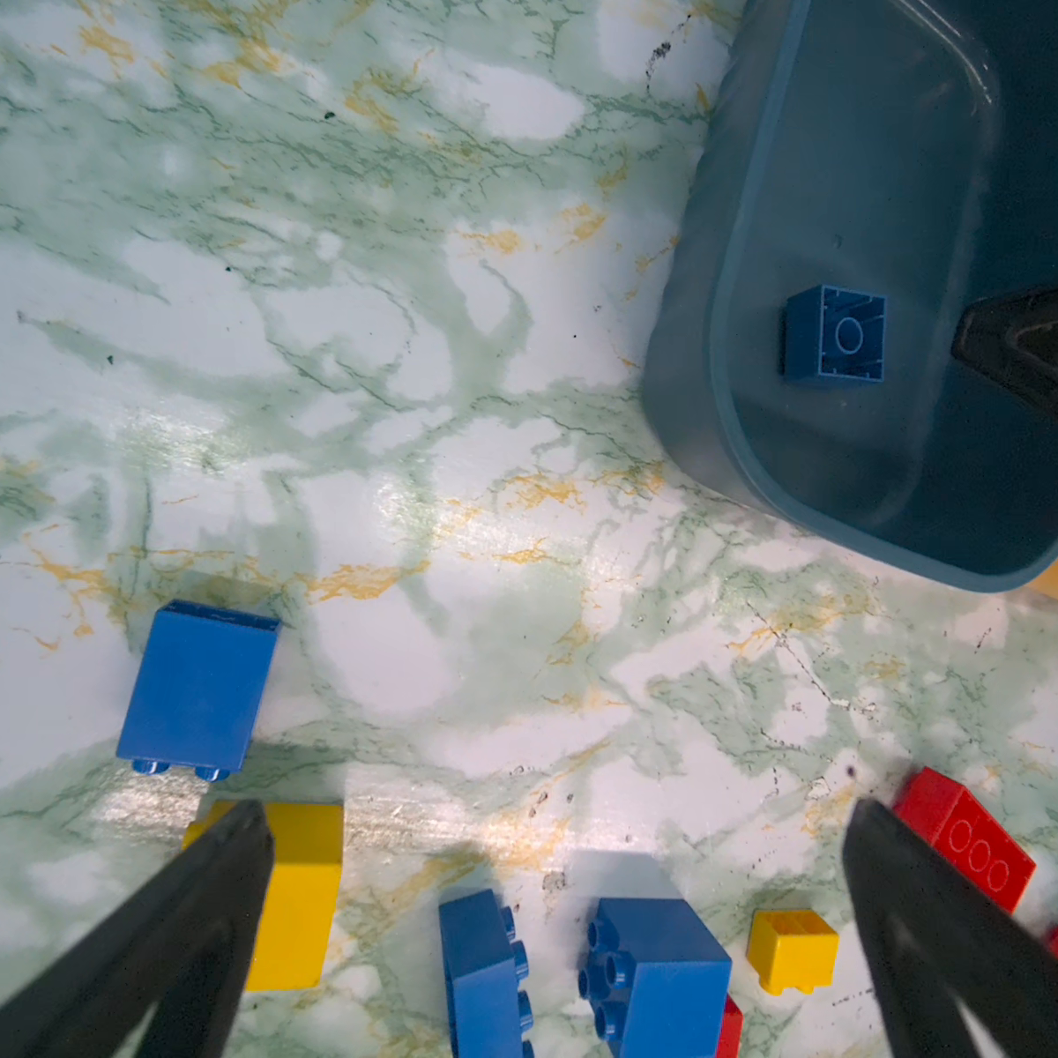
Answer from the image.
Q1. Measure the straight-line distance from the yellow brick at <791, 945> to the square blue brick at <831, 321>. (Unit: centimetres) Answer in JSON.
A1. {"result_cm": 23.3}

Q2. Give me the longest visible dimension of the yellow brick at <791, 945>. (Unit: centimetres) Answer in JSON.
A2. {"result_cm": 3.7}

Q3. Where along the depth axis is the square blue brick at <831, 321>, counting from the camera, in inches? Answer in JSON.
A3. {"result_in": 9.2}

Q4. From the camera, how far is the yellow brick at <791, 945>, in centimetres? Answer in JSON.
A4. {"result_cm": 23.7}

